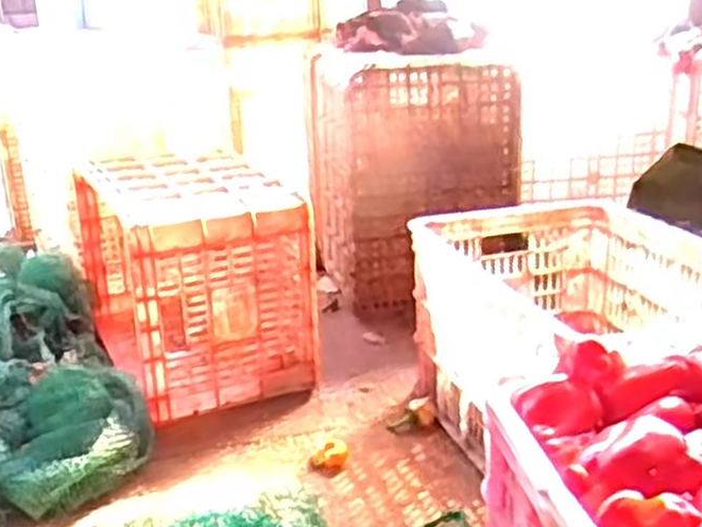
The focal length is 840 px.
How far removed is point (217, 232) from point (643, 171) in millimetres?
1010

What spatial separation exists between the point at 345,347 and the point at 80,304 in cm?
56.2

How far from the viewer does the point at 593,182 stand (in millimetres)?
1840

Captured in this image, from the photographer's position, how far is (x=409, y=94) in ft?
5.450

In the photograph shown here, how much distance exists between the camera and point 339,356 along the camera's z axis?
63.32 inches

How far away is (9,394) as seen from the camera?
4.150 ft

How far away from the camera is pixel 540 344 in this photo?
37.66 inches

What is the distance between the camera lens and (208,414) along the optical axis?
1.358 metres

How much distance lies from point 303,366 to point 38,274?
24.71 inches

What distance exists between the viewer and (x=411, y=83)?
1654 mm

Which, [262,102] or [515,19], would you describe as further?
[262,102]

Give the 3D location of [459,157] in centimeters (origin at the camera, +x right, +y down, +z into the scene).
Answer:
(22.3, -21.7, 171.6)

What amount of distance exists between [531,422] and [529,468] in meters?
0.075

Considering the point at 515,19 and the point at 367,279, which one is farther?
the point at 515,19

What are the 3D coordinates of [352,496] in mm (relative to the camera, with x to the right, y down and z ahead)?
(1, 315, 1130)

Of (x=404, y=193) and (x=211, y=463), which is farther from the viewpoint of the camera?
(x=404, y=193)

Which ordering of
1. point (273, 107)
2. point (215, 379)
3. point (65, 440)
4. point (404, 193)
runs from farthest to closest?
point (273, 107), point (404, 193), point (215, 379), point (65, 440)

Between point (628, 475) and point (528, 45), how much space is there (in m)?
1.622

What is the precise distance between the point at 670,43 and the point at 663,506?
4.767 ft

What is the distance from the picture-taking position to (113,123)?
89.33 inches

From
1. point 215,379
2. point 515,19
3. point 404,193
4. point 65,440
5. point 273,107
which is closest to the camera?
point 65,440

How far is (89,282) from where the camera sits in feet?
5.805

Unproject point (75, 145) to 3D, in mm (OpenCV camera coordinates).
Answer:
(-701, -302, 2133)
